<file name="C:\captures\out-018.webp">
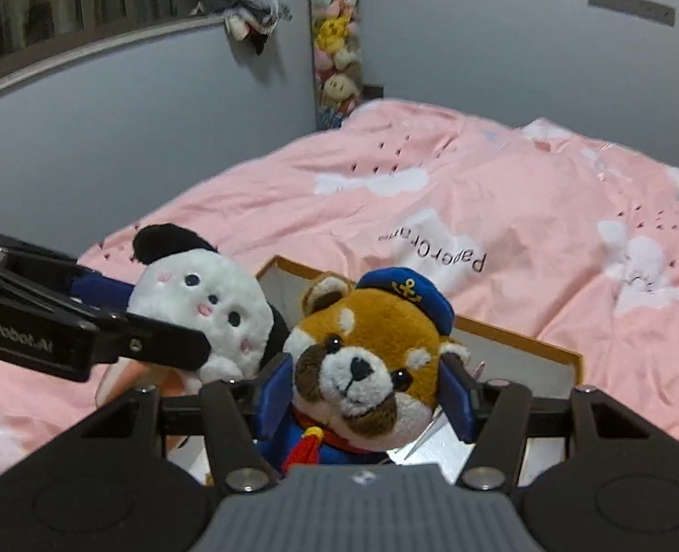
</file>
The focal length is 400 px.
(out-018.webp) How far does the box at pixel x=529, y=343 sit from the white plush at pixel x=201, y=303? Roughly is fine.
roughly 27 centimetres
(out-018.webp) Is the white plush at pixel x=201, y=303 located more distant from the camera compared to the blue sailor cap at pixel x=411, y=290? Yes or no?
yes
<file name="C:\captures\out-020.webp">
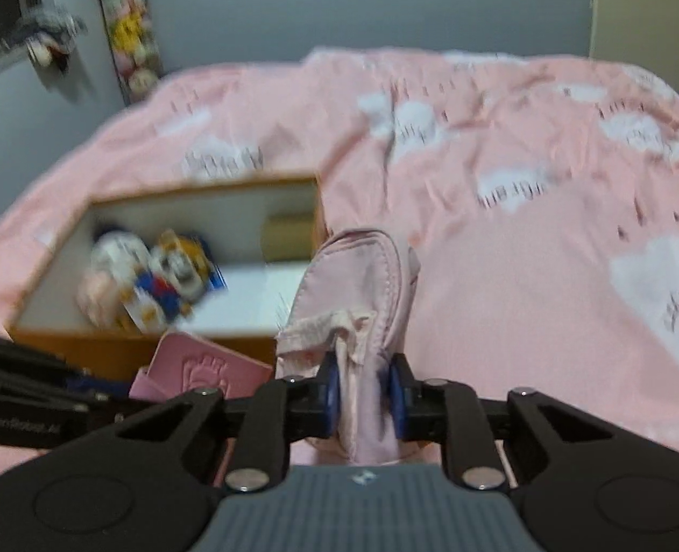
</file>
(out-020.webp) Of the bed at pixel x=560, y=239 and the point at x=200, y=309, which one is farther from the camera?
the point at x=200, y=309
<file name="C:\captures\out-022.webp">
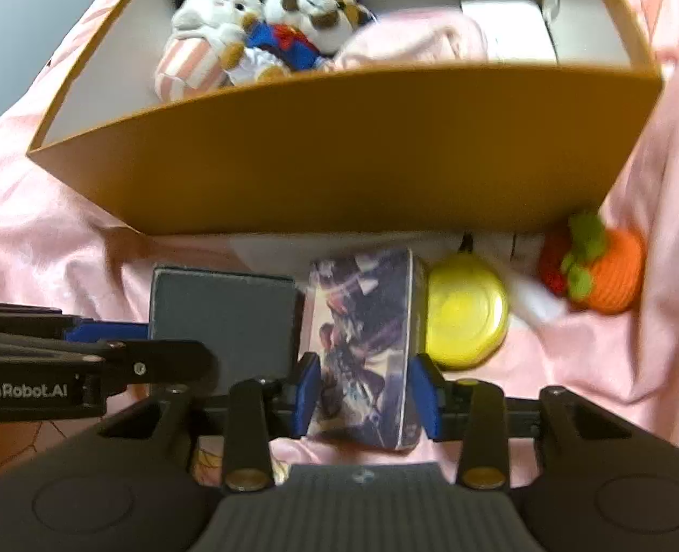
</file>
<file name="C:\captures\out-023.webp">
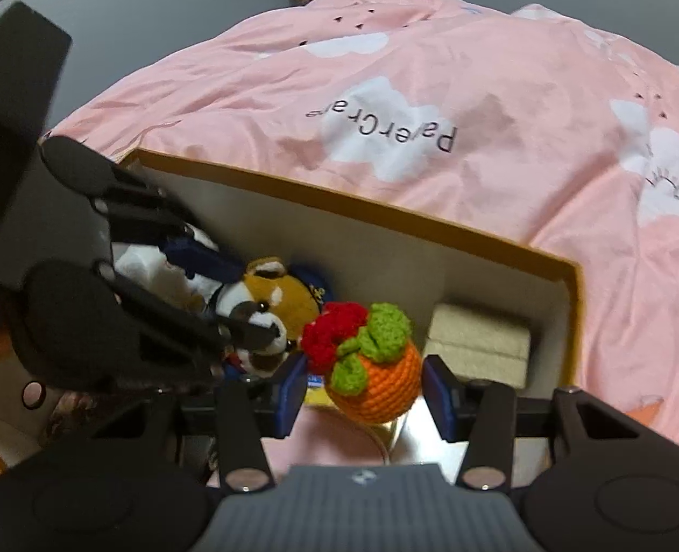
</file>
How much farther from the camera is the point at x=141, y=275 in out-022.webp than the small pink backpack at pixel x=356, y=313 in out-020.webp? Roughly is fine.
11 centimetres
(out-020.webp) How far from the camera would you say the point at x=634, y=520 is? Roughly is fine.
roughly 4 centimetres
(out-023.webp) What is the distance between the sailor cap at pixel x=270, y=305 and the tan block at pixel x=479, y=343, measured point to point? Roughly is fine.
roughly 12 centimetres
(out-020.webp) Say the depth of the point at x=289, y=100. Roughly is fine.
roughly 63 centimetres
